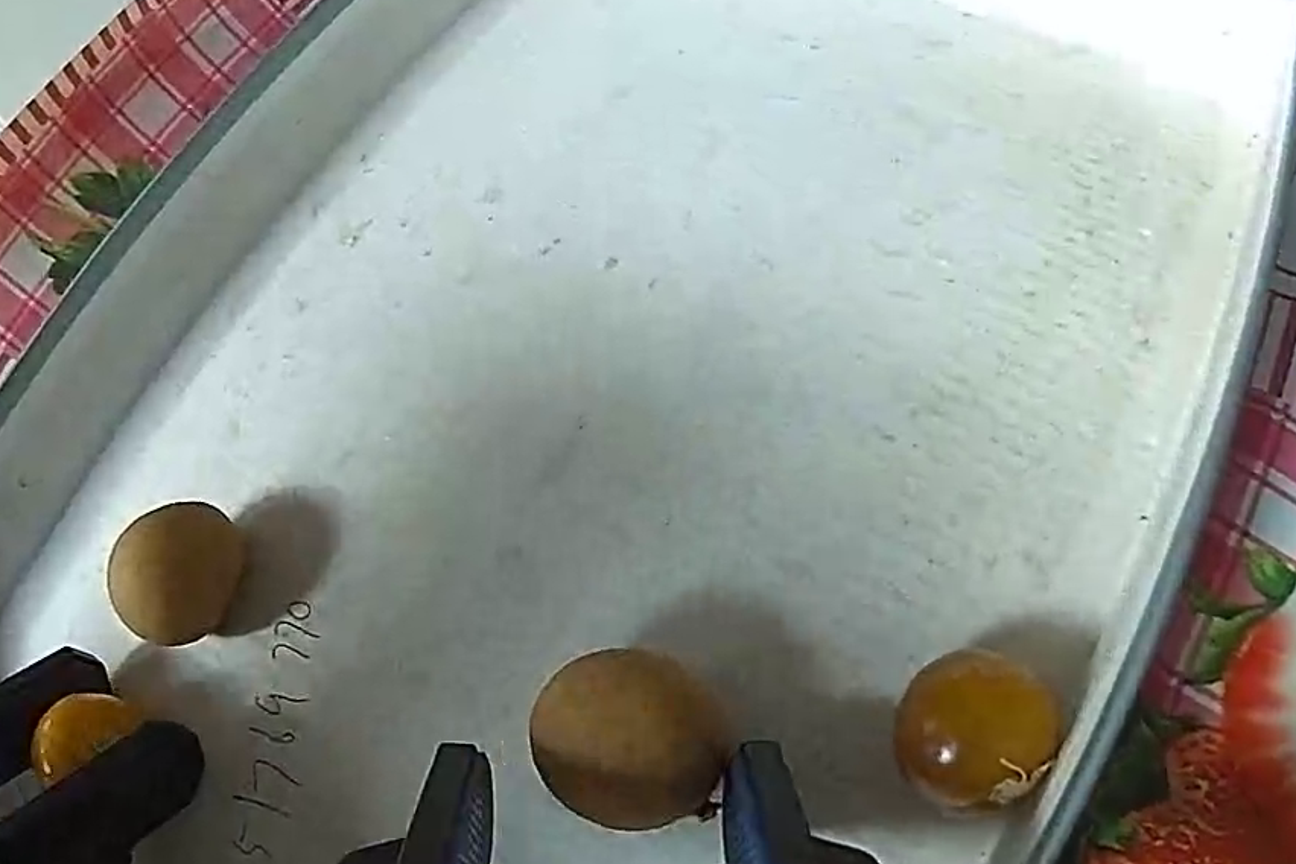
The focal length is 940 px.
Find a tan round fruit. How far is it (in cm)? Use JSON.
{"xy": [628, 732], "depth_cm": 11.5}
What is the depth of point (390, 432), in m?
0.175
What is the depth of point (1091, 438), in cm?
13.7
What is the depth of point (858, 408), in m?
0.150
